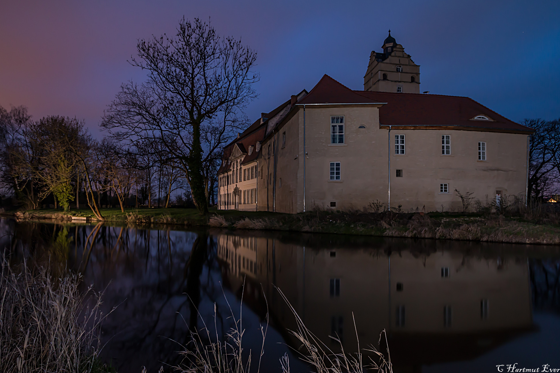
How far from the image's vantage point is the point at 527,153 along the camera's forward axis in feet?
90.0

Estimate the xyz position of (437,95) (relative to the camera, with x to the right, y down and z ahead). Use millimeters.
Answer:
(14147, -8143, 30141)

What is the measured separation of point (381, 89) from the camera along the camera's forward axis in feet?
152

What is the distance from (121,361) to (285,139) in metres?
25.6

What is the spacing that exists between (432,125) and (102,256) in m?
23.9

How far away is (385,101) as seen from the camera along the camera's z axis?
1144 inches

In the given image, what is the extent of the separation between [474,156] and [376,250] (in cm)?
1965

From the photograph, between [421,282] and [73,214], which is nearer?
[421,282]

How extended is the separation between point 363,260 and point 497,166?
23.2m

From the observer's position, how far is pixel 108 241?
14769 millimetres

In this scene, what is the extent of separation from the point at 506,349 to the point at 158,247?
11.7 m

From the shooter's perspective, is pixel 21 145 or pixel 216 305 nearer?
pixel 216 305

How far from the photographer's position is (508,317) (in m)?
4.77

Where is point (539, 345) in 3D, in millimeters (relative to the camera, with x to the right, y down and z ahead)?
(2966, 1814, 3798)

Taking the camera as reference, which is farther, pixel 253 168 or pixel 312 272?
pixel 253 168

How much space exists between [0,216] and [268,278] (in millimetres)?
47590

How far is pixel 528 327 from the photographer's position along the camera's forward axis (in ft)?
14.3

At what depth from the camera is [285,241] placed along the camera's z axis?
563 inches

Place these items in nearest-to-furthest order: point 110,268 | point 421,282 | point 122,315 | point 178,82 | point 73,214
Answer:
1. point 122,315
2. point 421,282
3. point 110,268
4. point 178,82
5. point 73,214

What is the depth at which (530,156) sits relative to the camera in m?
38.9

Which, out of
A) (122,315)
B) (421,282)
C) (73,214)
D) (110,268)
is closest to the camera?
(122,315)

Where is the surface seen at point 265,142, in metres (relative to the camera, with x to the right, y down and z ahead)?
(-1.59, -4.74, 36.15)

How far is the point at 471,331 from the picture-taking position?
414cm
